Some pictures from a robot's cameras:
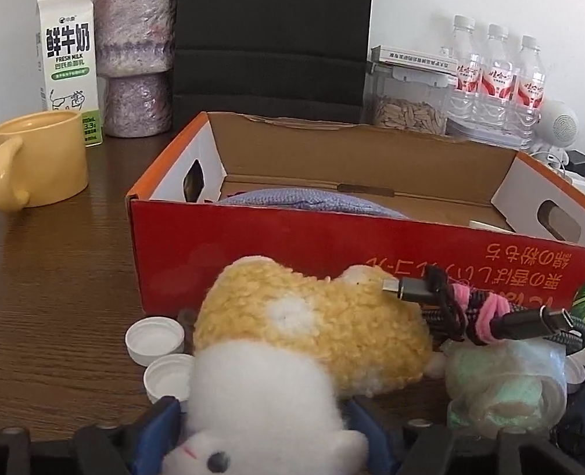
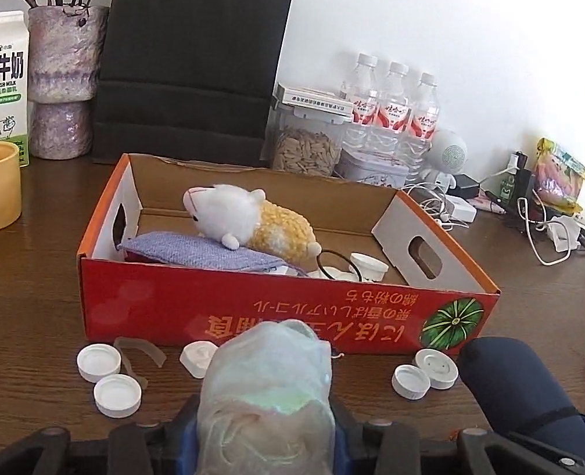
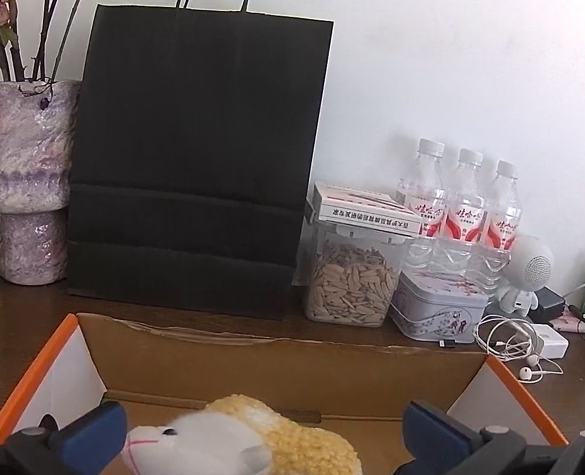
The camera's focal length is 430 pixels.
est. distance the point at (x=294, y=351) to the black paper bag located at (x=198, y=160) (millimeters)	230
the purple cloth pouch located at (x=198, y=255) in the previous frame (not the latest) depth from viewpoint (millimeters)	313
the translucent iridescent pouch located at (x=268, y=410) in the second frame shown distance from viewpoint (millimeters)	107
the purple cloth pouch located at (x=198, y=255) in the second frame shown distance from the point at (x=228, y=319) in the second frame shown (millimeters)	54
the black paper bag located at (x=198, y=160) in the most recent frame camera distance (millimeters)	434
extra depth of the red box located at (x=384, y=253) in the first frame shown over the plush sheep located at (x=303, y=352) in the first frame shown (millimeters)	62
